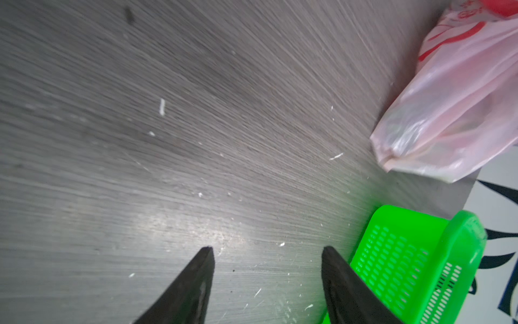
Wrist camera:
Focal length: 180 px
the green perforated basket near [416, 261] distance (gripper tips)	229 mm.
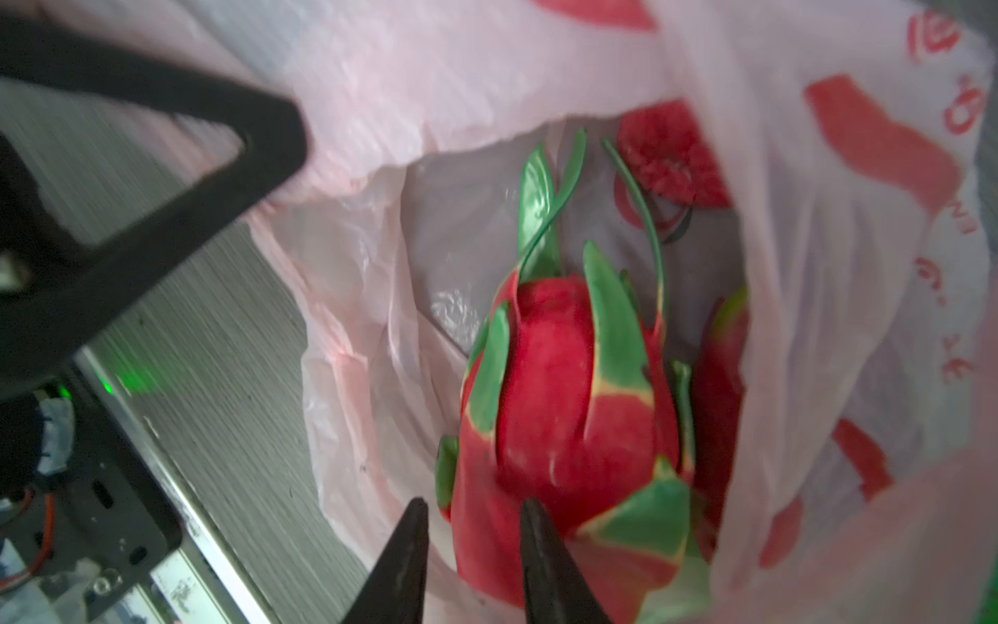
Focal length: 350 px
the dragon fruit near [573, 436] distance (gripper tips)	31 mm.
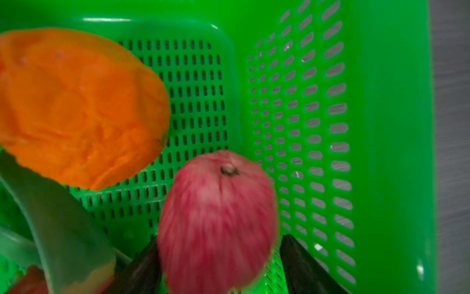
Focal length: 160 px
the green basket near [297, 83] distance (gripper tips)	91 mm.
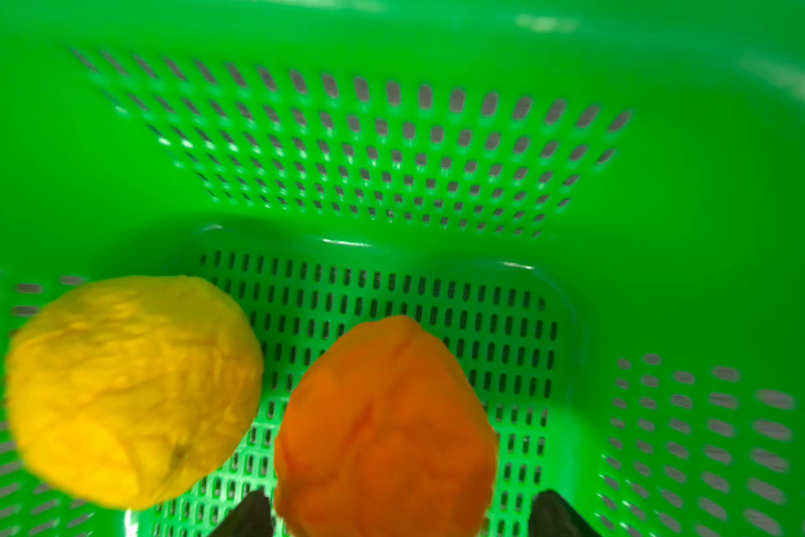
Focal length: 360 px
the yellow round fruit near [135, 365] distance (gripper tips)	89 mm.
